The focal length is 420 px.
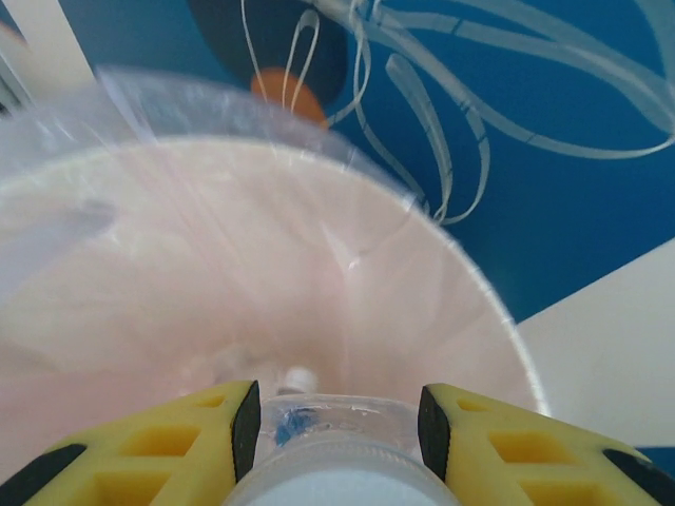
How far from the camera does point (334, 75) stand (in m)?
0.204

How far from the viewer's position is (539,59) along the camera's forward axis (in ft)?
0.468

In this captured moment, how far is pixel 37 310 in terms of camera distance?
21.4cm

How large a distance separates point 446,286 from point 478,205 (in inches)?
1.97

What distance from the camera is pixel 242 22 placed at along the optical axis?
21.5 centimetres

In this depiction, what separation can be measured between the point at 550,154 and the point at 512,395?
9.8cm

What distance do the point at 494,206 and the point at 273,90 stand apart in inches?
5.49

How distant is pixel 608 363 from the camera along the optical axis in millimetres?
237

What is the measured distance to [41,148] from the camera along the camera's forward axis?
164 mm

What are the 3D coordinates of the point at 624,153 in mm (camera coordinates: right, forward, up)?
(104, 148, 36)

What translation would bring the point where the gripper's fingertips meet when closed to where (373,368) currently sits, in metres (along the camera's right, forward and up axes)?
(0.025, 0.194, -0.047)

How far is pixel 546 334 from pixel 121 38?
358mm

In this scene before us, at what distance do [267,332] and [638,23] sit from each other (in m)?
0.305

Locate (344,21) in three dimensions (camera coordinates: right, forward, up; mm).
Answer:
(4, 178, 100)

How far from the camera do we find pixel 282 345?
0.359 meters

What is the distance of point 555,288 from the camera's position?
0.220 meters

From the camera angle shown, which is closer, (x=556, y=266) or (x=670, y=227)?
(x=670, y=227)

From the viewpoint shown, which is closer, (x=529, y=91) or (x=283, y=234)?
(x=529, y=91)

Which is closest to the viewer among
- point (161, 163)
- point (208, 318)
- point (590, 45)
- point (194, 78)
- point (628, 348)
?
point (590, 45)

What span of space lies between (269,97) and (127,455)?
8.80 inches

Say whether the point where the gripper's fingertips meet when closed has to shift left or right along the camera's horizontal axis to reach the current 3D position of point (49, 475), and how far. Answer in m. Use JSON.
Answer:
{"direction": "left", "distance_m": 0.040}

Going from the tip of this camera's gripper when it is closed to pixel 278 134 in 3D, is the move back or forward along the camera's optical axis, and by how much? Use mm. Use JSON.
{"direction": "forward", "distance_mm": 91}

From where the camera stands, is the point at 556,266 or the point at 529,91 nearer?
the point at 529,91

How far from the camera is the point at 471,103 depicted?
17.0cm

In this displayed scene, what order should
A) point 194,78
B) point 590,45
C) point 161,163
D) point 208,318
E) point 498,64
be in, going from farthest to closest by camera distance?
point 208,318 → point 194,78 → point 161,163 → point 498,64 → point 590,45

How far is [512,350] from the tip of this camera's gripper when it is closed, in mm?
97

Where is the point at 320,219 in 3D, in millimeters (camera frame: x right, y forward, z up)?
(-8, 216, 17)
